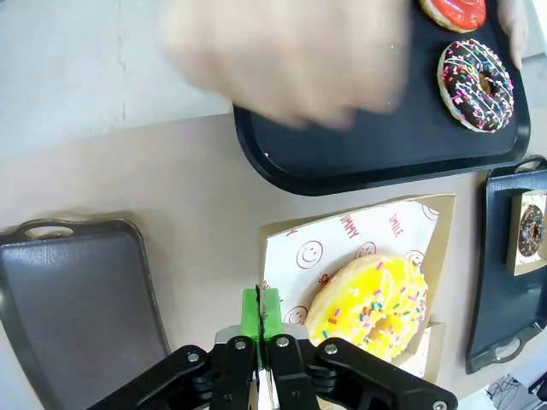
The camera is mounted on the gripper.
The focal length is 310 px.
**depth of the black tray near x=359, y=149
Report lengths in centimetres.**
Roughly 25.1cm from the viewpoint.

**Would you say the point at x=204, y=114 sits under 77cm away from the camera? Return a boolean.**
True

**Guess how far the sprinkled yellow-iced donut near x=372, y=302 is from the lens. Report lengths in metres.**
It's 0.163m away.

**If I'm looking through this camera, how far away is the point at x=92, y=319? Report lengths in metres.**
0.362m.

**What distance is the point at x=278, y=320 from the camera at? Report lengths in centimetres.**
Roughly 11.6cm.

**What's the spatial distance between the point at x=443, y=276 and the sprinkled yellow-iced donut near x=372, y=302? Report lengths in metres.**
Best guess: 0.348m.

